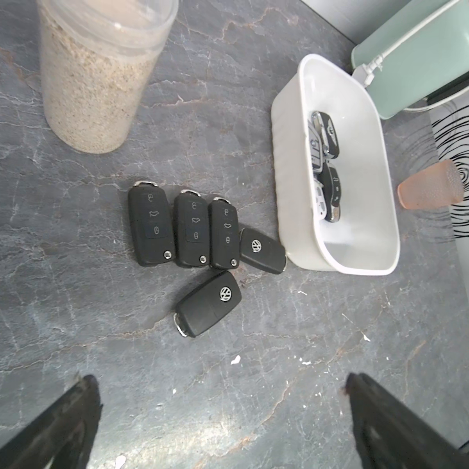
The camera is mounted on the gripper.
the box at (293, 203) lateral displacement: Right by 0.080 m.
